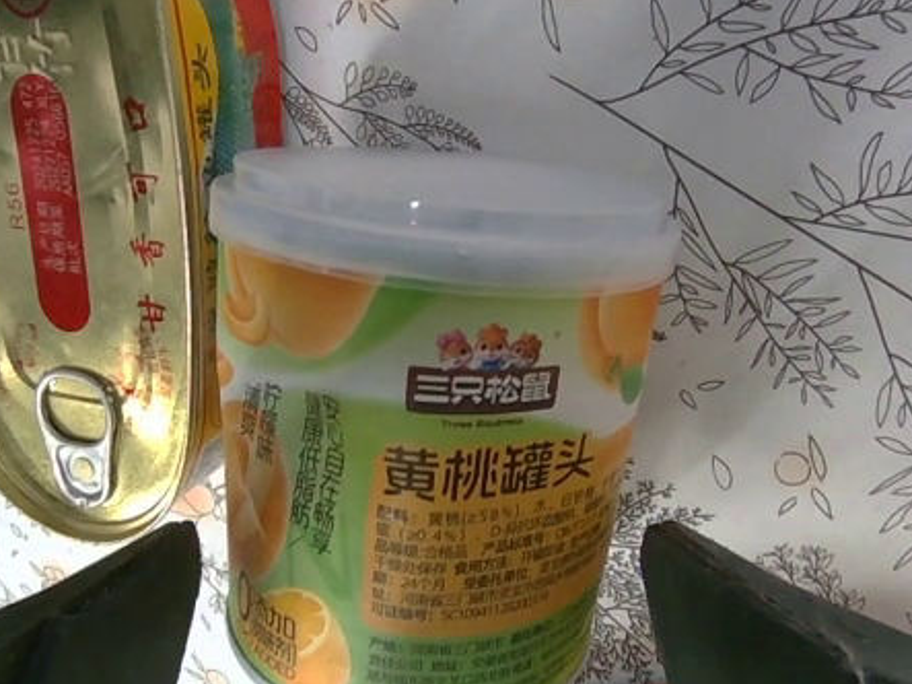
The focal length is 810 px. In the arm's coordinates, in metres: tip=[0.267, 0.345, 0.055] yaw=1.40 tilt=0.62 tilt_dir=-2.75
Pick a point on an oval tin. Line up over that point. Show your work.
Oval tin: at (44, 101)
Going straight down, the gripper lands at: (421, 532)
Gap right in the picture: about -0.078 m
Gap up in the picture: about 0.076 m
Picture right, in the arm's axes = (cos(yaw), sin(yaw)) = (cos(1.40), sin(1.40)) = (0.170, 0.985)
Picture up, in the arm's axes = (-sin(yaw), cos(yaw)) = (-0.985, 0.170)
Move = gap right * picture right + gap up * picture up = -0.078 * (0.170, 0.985) + 0.076 * (-0.985, 0.170) = (-0.088, -0.064) m
Target = tip + move = (0.267, 0.345) + (-0.088, -0.064) = (0.179, 0.281) m
Distance to move = sqrt((-0.088)^2 + (-0.064)^2) = 0.109 m
Lined up before the move (within 0.02 m)? 0.109 >= 0.02, so no
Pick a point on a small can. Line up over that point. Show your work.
Small can: at (433, 318)
Going straight down, the gripper lands at: (421, 532)
Gap right in the picture: about 0.012 m
Gap up in the picture: about 0.048 m
Picture right, in the arm's axes = (cos(yaw), sin(yaw)) = (cos(1.40), sin(1.40)) = (0.170, 0.985)
Picture up, in the arm's axes = (-sin(yaw), cos(yaw)) = (-0.985, 0.170)
Move = gap right * picture right + gap up * picture up = 0.012 * (0.170, 0.985) + 0.048 * (-0.985, 0.170) = (-0.045, 0.020) m
Target = tip + move = (0.267, 0.345) + (-0.045, 0.020) = (0.222, 0.365) m
Distance to move = sqrt((-0.045)^2 + 0.020^2) = 0.049 m
Lined up before the move (within 0.02 m)? 0.049 >= 0.02, so no
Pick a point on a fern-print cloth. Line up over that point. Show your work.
Fern-print cloth: at (851, 118)
Going straight down, the gripper lands at: (421, 532)
Gap right in the picture: about 0.065 m
Gap up in the picture: about 0.072 m
Picture right, in the arm's axes = (cos(yaw), sin(yaw)) = (cos(1.40), sin(1.40)) = (0.170, 0.985)
Picture up, in the arm's axes = (-sin(yaw), cos(yaw)) = (-0.985, 0.170)
Move = gap right * picture right + gap up * picture up = 0.065 * (0.170, 0.985) + 0.072 * (-0.985, 0.170) = (-0.060, 0.076) m
Target = tip + move = (0.267, 0.345) + (-0.060, 0.076) = (0.207, 0.421) m
Distance to move = sqrt((-0.060)^2 + 0.076^2) = 0.097 m
Lined up before the move (within 0.02 m)? 0.097 >= 0.02, so no
